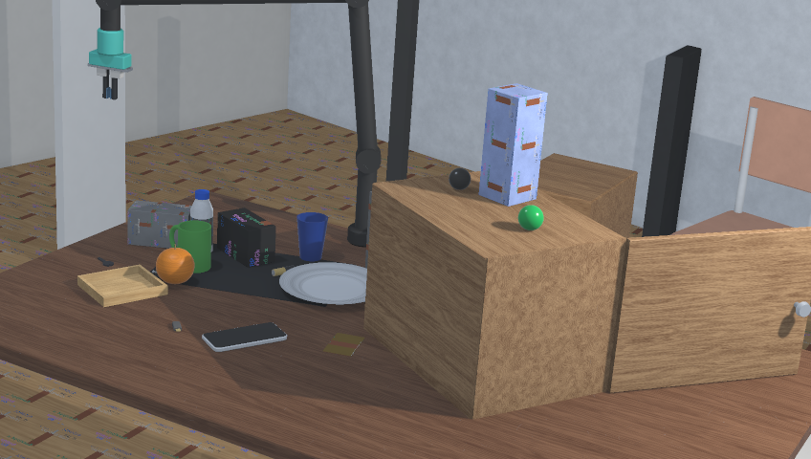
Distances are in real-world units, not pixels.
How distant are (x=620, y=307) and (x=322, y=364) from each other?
52.7 cm

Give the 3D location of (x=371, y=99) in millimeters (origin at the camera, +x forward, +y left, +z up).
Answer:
(2919, 71, 270)

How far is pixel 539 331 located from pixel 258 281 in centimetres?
70.4

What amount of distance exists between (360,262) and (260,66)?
4.164 metres

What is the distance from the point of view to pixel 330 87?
6.922 metres

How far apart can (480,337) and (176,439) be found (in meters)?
1.874

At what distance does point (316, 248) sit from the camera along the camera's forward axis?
2903 mm

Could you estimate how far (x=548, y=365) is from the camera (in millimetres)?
2354

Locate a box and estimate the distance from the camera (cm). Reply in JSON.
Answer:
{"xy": [154, 223], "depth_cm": 291.2}

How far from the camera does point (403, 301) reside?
2.471 metres

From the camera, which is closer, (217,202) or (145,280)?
(145,280)

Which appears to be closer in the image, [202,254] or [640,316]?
[640,316]

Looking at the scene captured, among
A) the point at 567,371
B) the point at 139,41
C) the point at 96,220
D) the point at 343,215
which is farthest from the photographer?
the point at 139,41

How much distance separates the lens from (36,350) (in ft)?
8.016

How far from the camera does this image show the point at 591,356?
7.858 ft

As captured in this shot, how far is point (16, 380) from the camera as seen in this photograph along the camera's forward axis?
4190mm

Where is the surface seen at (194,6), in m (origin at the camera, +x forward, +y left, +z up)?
(6.534, 0.982, 1.040)

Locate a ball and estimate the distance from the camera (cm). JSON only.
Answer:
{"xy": [531, 217], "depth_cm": 232.2}

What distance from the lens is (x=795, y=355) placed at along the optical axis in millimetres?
2538
